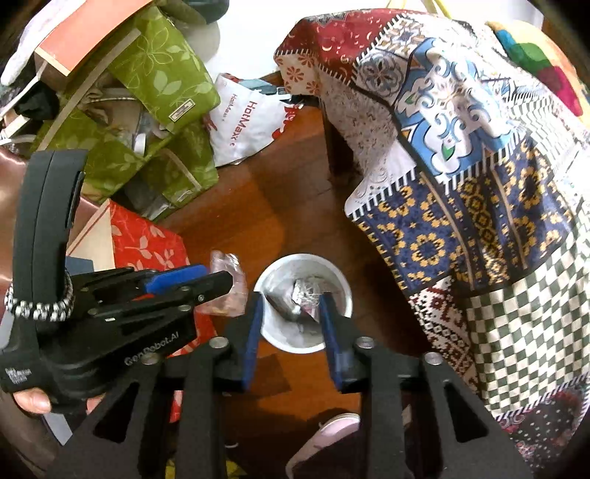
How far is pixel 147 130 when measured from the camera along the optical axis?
405 millimetres

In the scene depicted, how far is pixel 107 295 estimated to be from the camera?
0.392 feet

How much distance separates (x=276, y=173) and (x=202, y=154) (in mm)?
251

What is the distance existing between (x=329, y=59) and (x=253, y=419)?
0.843m

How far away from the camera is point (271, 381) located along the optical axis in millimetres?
548

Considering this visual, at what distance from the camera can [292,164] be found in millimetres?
716

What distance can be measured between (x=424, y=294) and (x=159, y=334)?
0.903ft

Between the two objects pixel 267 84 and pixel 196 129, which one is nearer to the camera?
pixel 196 129

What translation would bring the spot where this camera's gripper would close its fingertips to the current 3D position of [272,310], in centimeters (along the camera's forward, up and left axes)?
(41.4, -12.8, 4.0)

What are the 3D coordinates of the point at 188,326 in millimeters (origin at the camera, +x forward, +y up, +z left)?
(98, -40, 48)

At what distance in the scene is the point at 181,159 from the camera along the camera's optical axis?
60.0 centimetres

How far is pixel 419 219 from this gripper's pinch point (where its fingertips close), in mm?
172

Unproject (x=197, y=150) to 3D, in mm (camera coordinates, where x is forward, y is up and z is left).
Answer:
(627, 292, 283)

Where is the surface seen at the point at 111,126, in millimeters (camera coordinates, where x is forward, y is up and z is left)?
(320, 245, 370)

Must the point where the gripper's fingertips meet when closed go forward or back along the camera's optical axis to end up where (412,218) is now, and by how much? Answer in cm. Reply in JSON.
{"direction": "forward", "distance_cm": 8.7}

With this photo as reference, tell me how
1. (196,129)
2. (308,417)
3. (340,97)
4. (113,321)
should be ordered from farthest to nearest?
1. (196,129)
2. (308,417)
3. (340,97)
4. (113,321)

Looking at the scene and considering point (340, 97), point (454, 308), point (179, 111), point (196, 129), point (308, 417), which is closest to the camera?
point (454, 308)

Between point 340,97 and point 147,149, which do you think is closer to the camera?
point 340,97

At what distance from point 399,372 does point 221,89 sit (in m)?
0.766

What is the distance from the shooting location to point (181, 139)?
1.813ft

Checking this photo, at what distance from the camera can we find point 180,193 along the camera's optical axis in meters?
0.705

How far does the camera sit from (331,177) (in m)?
0.673

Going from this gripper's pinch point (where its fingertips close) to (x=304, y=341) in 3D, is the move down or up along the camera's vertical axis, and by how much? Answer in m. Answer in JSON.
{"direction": "down", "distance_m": 0.175}

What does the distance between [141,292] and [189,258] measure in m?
0.603

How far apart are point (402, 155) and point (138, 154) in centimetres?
53.4

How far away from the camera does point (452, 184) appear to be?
0.573 ft

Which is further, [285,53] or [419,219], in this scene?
[285,53]
